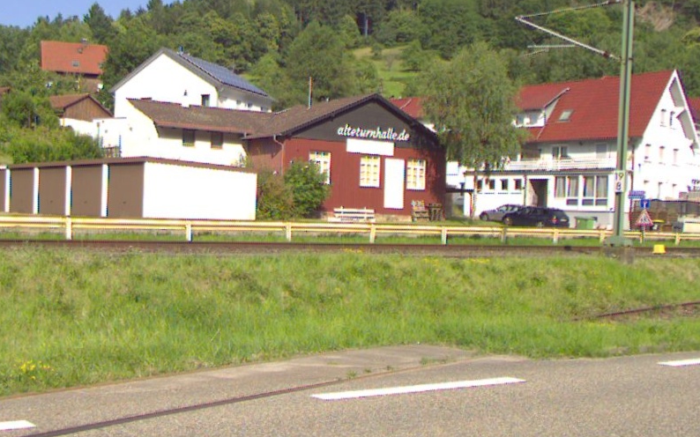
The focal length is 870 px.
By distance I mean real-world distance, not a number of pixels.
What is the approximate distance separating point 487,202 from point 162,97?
27.0 meters

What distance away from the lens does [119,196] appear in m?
33.9

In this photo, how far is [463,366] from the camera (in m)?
10.9

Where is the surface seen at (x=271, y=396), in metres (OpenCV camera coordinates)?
(-0.75, 1.63, 8.25)

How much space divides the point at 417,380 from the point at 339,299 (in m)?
5.88

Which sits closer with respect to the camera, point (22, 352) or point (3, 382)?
point (3, 382)

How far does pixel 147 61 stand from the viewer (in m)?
67.6

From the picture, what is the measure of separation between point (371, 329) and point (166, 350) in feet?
13.5

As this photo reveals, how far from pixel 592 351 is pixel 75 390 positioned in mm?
7751

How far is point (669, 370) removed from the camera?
11.6 metres

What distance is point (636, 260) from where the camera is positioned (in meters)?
28.2

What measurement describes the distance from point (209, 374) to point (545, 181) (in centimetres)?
6203

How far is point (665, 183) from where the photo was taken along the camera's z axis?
73.1 metres

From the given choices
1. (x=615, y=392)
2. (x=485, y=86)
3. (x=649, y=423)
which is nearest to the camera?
(x=649, y=423)

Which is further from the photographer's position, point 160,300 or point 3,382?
point 160,300

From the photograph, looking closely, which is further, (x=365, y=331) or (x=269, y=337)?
(x=365, y=331)

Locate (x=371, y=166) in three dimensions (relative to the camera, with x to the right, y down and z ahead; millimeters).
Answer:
(1212, -3159, 57061)

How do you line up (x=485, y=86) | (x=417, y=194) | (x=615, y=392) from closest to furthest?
(x=615, y=392) → (x=485, y=86) → (x=417, y=194)

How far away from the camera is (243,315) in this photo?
12.8 metres

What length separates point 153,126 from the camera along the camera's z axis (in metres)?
52.2

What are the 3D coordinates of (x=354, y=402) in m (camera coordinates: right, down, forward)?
(0.02, 1.65, 8.24)

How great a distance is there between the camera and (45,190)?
37933mm

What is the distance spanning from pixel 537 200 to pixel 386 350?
61017 mm
